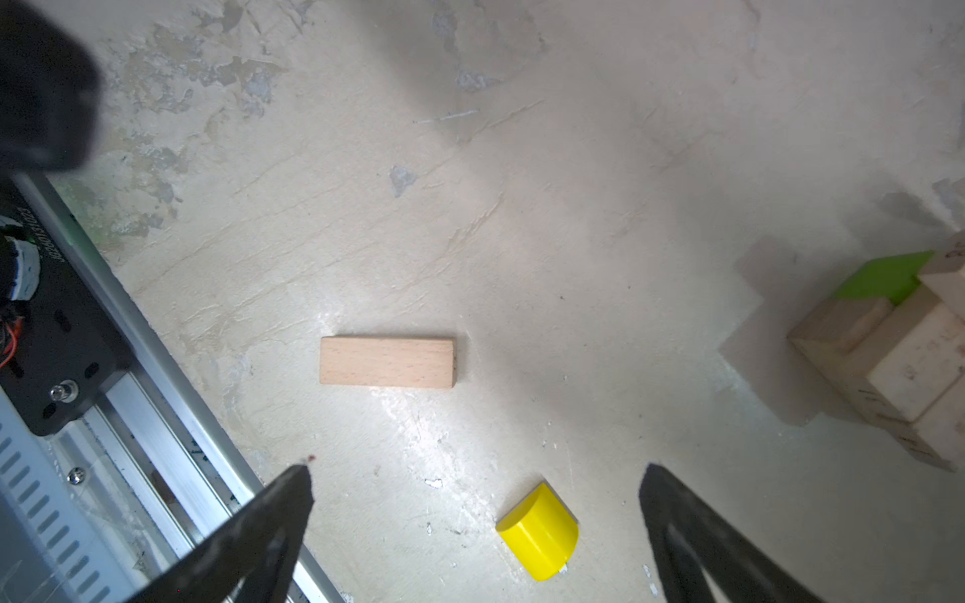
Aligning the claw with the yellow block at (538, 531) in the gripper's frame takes 1.3 inches to the right and 3.6 inches down.
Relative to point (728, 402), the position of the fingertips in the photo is lower.
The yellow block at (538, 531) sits 4.2 inches from the gripper's fingertips.
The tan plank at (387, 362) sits 4.1 inches from the gripper's fingertips.
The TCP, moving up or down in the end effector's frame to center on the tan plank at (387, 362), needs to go 1.0 inches down.
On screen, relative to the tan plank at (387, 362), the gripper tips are lower.
